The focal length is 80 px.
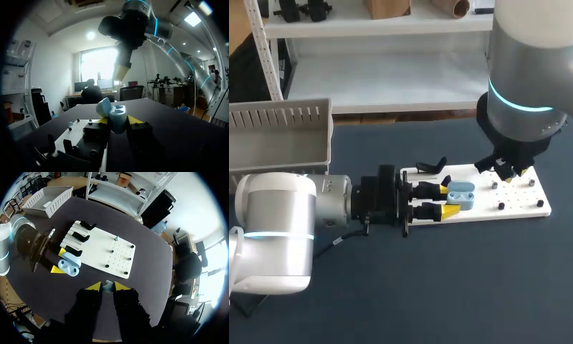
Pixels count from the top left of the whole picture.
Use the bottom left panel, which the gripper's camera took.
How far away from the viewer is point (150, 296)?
0.304 metres

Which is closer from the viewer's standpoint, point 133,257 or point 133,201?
point 133,257

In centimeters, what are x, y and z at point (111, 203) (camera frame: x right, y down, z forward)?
(3.5, -103.6, 124.8)

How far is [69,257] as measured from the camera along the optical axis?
0.135 metres

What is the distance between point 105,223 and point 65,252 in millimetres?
259

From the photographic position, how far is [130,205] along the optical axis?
1.402 m

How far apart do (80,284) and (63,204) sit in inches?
17.29

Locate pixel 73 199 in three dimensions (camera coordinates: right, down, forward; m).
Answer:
(-0.228, -0.347, 0.330)

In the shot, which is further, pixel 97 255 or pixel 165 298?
pixel 165 298

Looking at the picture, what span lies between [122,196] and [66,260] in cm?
194.9

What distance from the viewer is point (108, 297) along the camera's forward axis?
25.4cm

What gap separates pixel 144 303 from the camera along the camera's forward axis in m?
0.286

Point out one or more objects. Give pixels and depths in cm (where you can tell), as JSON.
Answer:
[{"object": "board", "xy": [104, 249], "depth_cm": 29.1}, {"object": "small pale blue earbud", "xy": [108, 284]}, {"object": "case", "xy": [69, 266], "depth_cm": 14.4}]

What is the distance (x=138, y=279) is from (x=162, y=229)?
164.0cm

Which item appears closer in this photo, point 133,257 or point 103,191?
point 133,257

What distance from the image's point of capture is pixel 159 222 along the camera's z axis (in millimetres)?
1264

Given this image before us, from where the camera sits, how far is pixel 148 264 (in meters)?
0.346

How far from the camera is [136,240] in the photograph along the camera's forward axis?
0.361 m
